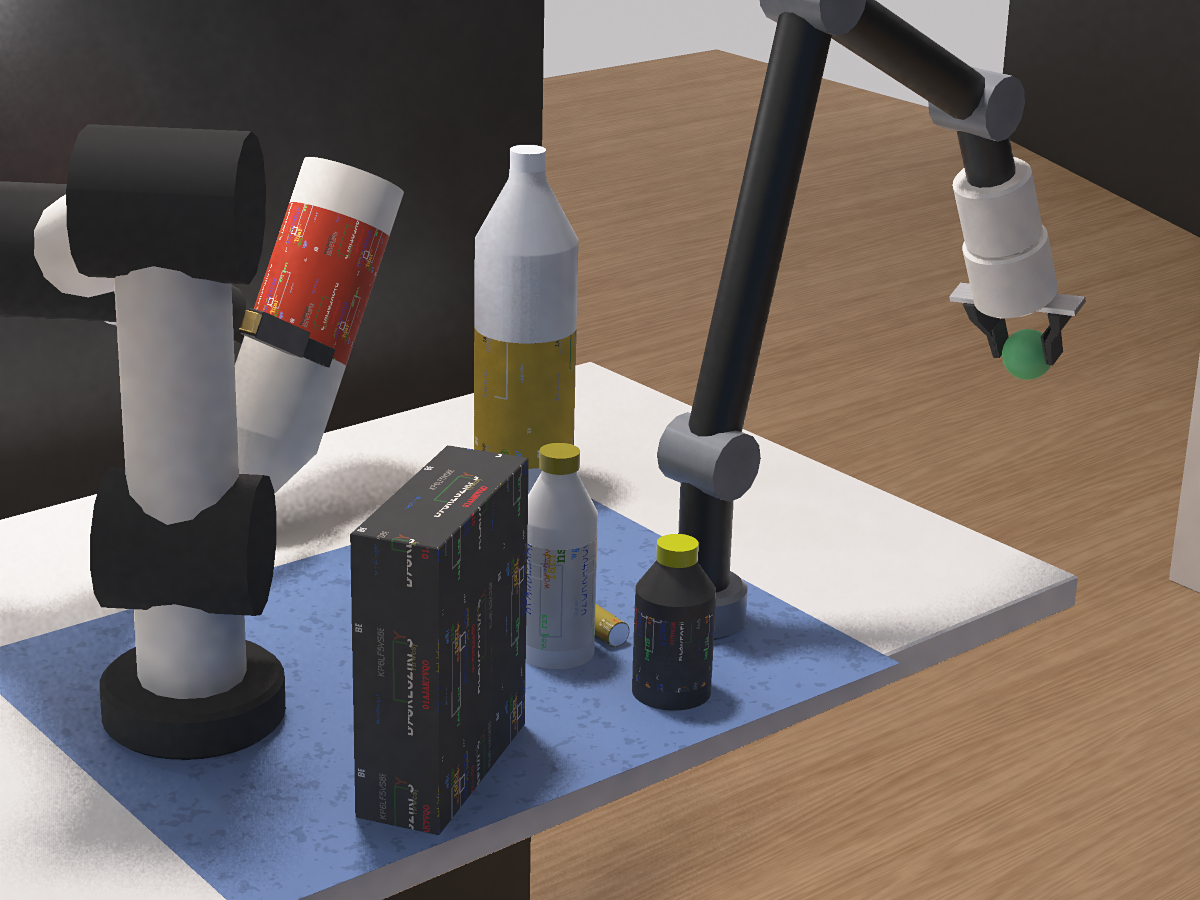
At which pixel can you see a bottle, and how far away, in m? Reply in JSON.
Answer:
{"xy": [315, 301], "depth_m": 1.851}

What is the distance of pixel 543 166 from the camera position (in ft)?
6.162

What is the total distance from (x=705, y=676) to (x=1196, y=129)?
4.678 meters

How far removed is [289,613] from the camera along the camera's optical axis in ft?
5.797

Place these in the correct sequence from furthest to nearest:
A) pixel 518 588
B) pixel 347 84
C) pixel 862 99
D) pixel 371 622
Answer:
pixel 862 99
pixel 347 84
pixel 518 588
pixel 371 622

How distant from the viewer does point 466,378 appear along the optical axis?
2.338 meters

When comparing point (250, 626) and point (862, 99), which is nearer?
point (250, 626)

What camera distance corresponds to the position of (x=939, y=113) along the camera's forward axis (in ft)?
6.080

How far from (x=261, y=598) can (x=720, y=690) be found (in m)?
0.349

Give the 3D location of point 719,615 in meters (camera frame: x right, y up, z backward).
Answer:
(0.092, -0.127, -1.732)

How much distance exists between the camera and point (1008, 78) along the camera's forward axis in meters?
1.826

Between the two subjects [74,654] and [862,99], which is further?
[862,99]

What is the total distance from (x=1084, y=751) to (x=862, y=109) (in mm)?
4041

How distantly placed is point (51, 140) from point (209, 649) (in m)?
0.597

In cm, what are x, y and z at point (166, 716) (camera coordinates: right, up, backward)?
(-29.7, -18.3, -154.4)

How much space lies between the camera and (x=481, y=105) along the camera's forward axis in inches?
88.14

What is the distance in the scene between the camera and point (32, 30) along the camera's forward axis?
6.238ft

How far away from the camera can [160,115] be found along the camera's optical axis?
2.007 m
